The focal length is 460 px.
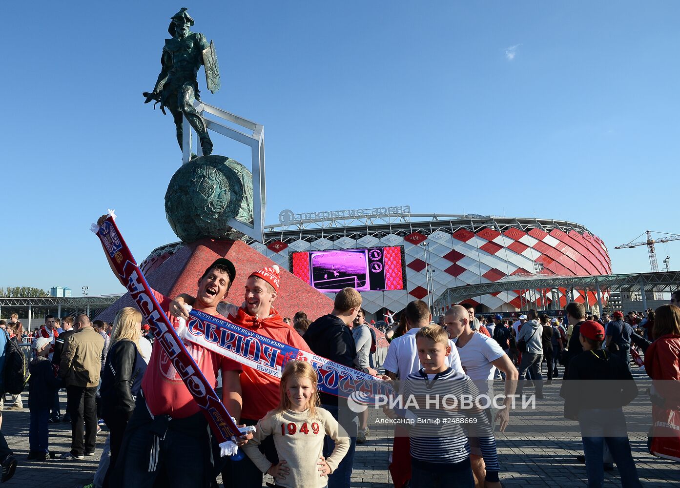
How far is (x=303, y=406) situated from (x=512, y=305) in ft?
149

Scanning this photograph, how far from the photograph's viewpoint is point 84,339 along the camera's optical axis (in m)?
5.52

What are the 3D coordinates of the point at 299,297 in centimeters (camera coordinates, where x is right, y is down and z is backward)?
(-135, 180, -1546)

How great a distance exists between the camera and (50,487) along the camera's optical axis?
14.0 ft

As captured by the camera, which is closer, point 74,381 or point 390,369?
point 390,369

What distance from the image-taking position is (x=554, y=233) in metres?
49.0

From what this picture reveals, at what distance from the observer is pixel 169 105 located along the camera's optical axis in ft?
50.9

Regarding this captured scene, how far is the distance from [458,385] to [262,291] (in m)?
1.30

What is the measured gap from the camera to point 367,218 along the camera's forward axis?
168ft

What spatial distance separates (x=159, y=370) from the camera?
247 centimetres

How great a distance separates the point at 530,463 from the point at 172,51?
50.0 ft

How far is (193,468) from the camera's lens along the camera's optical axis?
2.35 meters

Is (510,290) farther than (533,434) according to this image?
Yes

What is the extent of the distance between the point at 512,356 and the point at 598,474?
881cm

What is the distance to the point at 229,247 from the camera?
1520 centimetres

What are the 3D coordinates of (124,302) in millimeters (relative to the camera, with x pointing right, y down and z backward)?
(-7013, 1896, -14906)

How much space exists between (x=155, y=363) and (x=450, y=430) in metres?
1.73

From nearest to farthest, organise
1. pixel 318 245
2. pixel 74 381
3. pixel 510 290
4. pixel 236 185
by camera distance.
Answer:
1. pixel 74 381
2. pixel 236 185
3. pixel 510 290
4. pixel 318 245

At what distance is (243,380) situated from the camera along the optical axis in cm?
265

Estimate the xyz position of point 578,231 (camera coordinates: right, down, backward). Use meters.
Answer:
(27.32, -1.48, -52.59)

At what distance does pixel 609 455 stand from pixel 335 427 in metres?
3.59

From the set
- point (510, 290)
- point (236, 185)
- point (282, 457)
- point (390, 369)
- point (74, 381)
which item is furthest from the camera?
point (510, 290)

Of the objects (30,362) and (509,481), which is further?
(30,362)
